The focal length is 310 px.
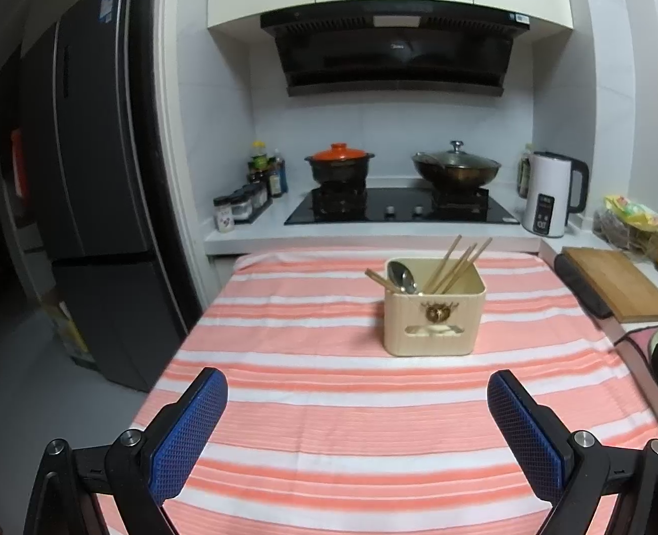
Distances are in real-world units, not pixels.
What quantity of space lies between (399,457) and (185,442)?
0.344 metres

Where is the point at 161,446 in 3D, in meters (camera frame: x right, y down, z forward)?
(-0.047, 0.047, 0.065)

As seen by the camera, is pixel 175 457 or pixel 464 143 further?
pixel 464 143

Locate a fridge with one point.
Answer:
(91, 200)

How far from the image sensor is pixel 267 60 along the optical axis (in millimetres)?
1150

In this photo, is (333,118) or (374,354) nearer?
(374,354)

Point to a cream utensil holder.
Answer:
(434, 319)

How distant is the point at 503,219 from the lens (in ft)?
2.847

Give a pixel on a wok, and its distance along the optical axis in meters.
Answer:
[457,167], 0.876 meters

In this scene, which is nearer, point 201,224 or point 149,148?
point 149,148

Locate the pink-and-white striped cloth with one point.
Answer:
[338,428]

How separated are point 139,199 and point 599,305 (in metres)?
1.242

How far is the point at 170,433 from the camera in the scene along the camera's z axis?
7.1cm

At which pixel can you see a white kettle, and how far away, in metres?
(550, 195), 0.695 metres

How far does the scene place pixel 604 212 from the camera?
695 millimetres

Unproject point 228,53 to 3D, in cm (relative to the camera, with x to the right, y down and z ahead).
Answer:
(-40.8, -83.4, 96.2)

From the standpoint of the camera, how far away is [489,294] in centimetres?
62.8

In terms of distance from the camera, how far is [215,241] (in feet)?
3.026

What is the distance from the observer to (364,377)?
469 millimetres

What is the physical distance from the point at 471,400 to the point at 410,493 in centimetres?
17.5

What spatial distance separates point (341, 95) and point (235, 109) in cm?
44.6

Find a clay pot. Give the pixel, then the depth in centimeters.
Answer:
[341,162], 100.0 centimeters

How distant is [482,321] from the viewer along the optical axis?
55.0 centimetres
